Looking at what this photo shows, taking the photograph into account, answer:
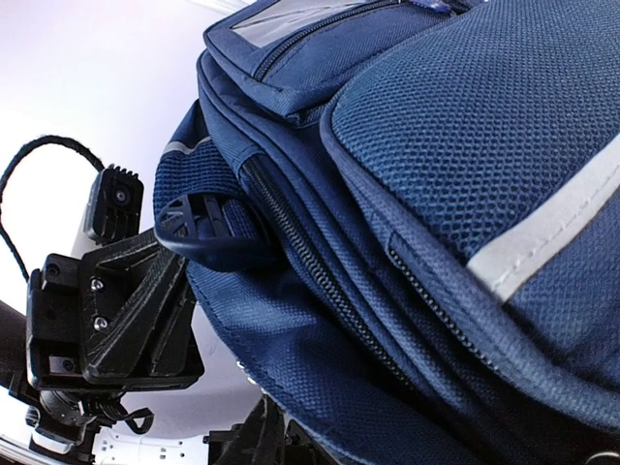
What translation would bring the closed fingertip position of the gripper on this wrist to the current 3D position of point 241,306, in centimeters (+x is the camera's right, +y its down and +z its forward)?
(-2.5, -3.0, 1.0)

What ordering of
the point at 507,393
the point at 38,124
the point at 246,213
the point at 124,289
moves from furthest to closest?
the point at 38,124
the point at 124,289
the point at 246,213
the point at 507,393

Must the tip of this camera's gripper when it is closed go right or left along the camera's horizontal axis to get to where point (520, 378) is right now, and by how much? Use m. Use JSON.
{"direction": "right", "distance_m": 0.044}

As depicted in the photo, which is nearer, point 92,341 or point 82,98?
point 92,341

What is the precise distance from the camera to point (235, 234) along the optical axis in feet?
0.347

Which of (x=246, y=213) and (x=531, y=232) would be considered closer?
(x=531, y=232)

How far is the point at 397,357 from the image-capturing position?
7.7cm

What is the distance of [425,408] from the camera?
0.241 ft

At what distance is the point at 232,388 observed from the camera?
0.580 metres

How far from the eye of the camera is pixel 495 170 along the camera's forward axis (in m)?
0.072

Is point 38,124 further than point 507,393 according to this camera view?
Yes

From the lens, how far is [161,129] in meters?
0.537

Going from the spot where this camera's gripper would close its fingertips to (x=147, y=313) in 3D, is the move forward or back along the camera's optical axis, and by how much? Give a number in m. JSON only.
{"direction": "forward", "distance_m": 0.027}

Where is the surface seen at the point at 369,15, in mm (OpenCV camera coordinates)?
(30, -117, 151)

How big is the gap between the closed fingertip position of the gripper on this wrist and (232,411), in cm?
59.4

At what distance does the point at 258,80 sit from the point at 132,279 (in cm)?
11.8

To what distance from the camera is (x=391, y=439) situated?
6.3 centimetres

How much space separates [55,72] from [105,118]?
16.1cm

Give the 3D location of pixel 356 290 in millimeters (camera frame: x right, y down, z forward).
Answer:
(11, 16, 87)

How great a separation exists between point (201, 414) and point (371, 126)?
0.643 m

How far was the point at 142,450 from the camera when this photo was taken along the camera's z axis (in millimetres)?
330

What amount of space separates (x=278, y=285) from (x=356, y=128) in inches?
2.16

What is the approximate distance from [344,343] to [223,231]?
0.052 m

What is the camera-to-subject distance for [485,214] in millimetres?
69

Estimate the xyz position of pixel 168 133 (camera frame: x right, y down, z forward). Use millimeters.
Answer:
(-268, -178, 542)

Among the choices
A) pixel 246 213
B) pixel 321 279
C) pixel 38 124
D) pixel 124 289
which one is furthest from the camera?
pixel 38 124

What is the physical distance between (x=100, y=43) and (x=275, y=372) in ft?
2.328
